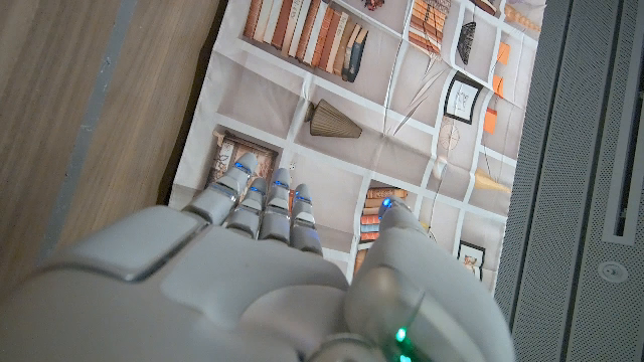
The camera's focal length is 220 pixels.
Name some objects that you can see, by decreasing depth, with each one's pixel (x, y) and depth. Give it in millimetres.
- gray perforated metal panel: [549, 49], 1223 mm
- gray perforated metal panel: [557, 225], 996 mm
- printed bookshelf poster: [362, 107], 513 mm

